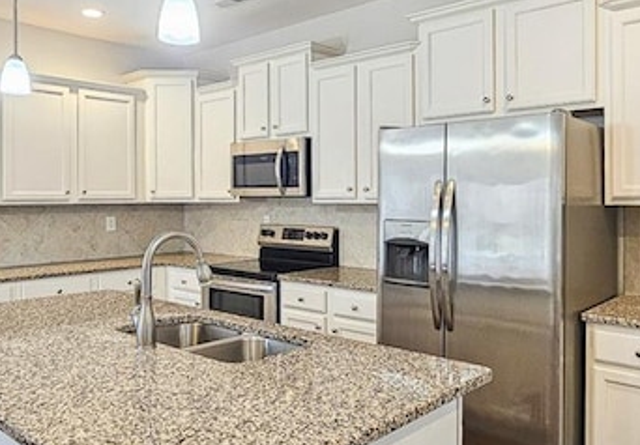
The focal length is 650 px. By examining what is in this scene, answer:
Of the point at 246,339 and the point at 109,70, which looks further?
the point at 109,70

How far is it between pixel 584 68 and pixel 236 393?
2.22 metres

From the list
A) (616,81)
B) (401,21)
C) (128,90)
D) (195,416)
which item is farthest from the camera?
(128,90)

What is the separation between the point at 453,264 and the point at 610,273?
77cm

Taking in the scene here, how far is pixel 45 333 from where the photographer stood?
210 centimetres

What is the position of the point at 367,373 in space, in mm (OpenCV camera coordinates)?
(123, 394, 1661)

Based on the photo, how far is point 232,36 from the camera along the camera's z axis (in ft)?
16.6

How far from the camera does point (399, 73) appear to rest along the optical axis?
12.2ft

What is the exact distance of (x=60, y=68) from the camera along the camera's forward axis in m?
4.86

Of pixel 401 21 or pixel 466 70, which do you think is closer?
pixel 466 70

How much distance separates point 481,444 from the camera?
2.80 metres

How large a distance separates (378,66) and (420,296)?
4.82 feet

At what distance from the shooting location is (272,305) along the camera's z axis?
153 inches

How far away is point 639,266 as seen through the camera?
309cm

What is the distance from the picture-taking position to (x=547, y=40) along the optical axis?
9.92 feet

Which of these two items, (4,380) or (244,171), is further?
(244,171)

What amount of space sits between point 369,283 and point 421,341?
0.67 meters

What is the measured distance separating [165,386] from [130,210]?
12.8 ft

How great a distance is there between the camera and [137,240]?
5298mm

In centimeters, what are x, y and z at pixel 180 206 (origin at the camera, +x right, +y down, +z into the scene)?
(-122, -13, 565)

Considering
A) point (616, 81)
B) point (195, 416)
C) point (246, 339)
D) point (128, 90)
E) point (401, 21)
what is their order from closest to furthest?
point (195, 416) < point (246, 339) < point (616, 81) < point (401, 21) < point (128, 90)

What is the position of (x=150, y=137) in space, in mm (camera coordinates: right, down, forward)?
(-1306, -641, 5011)

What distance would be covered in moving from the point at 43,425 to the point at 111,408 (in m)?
0.15
